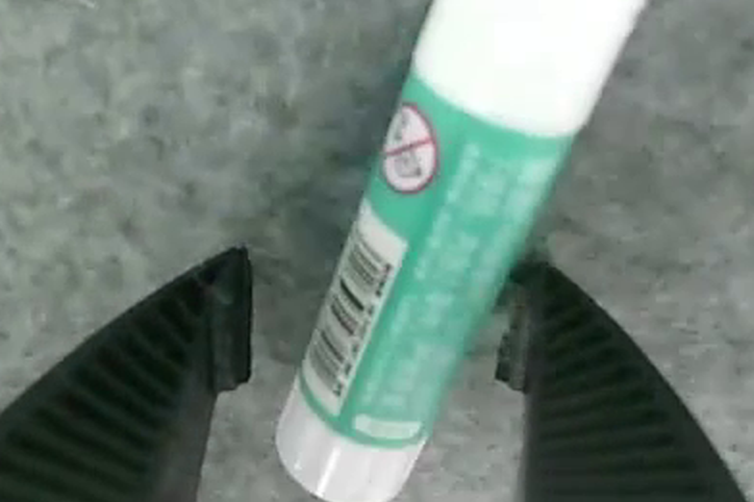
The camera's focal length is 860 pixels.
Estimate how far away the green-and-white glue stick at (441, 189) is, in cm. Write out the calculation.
Physical size: about 1.9 cm
Endpoints: (375, 163), (532, 225)
Size in the image = sqrt((532 - 375)^2 + (225 - 163)^2) = 169 px
Depth = focal length * physical size / size in the image = 860 * 1.9 / 169 = 9.7 cm
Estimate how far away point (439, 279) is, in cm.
9.8
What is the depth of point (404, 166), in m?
0.10
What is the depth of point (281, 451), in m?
0.12
